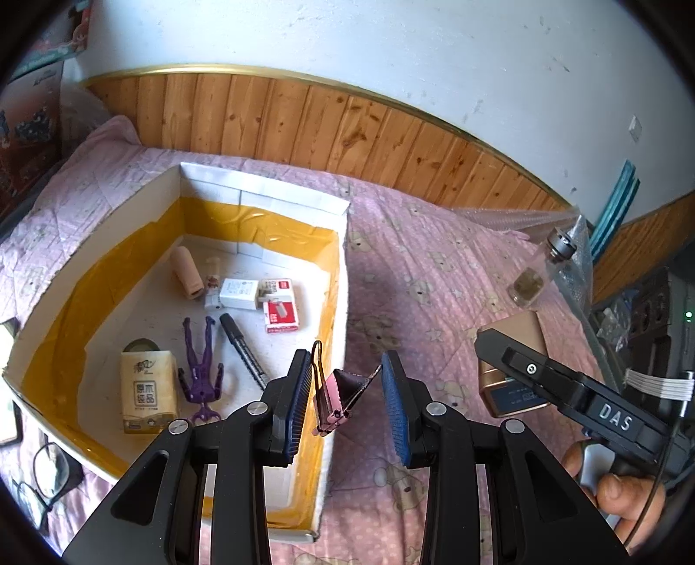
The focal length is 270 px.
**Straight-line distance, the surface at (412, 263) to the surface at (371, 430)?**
about 12 inches

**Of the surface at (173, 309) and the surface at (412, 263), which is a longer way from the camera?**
the surface at (412, 263)

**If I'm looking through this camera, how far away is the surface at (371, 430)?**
about 10 inches

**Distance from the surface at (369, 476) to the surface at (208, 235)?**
about 14 inches

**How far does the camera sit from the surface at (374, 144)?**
about 23 inches

